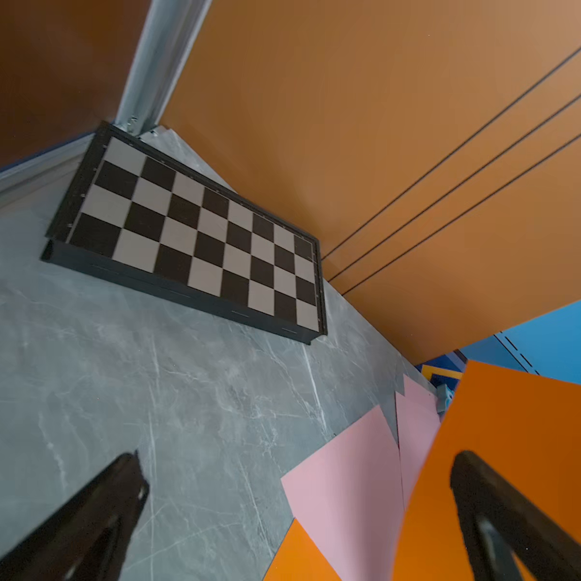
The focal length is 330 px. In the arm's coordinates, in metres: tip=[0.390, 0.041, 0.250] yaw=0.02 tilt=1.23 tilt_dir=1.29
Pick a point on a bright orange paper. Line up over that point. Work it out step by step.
Bright orange paper: at (298, 561)
Spot straight below the gripper: (98, 521)
Gap right in the picture ≈ 0.186 m
Gap up in the picture ≈ -0.025 m
Picture right, in the arm's axes = (cos(yaw), sin(yaw)) = (cos(0.02), sin(0.02)) = (1.000, 0.020)
Picture up, in the arm's axes = (-sin(yaw), cos(yaw)) = (-0.020, 1.000)
Move = gap right × picture right + gap up × picture up = 0.186 × (1.000, 0.020) + (-0.025) × (-0.020, 1.000) = (0.186, -0.021) m
Target = tip + move = (0.390, 0.041) + (0.186, -0.021) = (0.576, 0.020) m
Length of the move = √(0.186² + (-0.021)²) = 0.187 m
Already lined up (within 0.02 m)? 0.187 ≥ 0.02, so no
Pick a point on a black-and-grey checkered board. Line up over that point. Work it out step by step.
Black-and-grey checkered board: at (152, 219)
Spot straight below the gripper: (98, 521)
Gap right in the picture ≈ -0.040 m (measured parallel to the ground, though from here the point appears right of the landing spot)
Gap up in the picture ≈ 0.239 m
Picture right, in the arm's axes = (cos(yaw), sin(yaw)) = (cos(0.02), sin(0.02)) = (1.000, 0.020)
Picture up, in the arm's axes = (-sin(yaw), cos(yaw)) = (-0.020, 1.000)
Move = gap right × picture right + gap up × picture up = -0.040 × (1.000, 0.020) + 0.239 × (-0.020, 1.000) = (-0.045, 0.238) m
Target = tip + move = (0.390, 0.041) + (-0.045, 0.238) = (0.345, 0.279) m
Length of the move = √((-0.045)² + 0.238²) = 0.242 m
Already lined up (within 0.02 m)? 0.242 ≥ 0.02, so no
